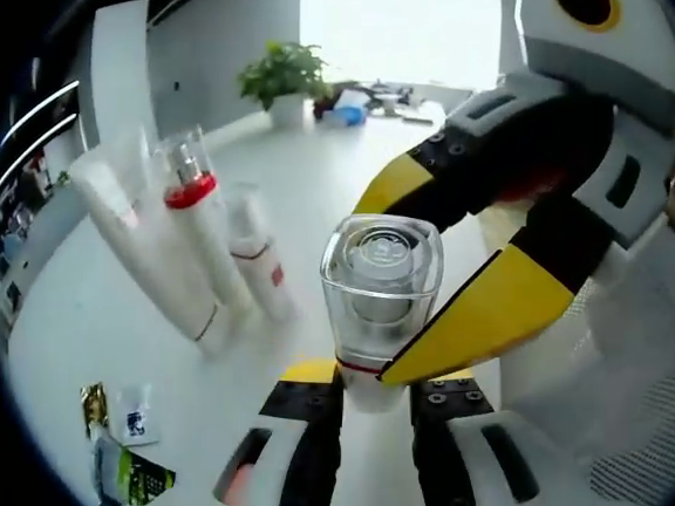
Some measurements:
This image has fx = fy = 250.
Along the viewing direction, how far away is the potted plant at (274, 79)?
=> Approximately 69.1 cm
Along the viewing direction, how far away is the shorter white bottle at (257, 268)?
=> Approximately 16.3 cm
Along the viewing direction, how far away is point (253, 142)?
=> Approximately 71.9 cm
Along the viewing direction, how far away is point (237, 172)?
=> Approximately 51.1 cm
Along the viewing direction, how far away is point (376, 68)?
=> Approximately 166.4 cm
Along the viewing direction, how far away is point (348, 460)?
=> Approximately 12.1 cm
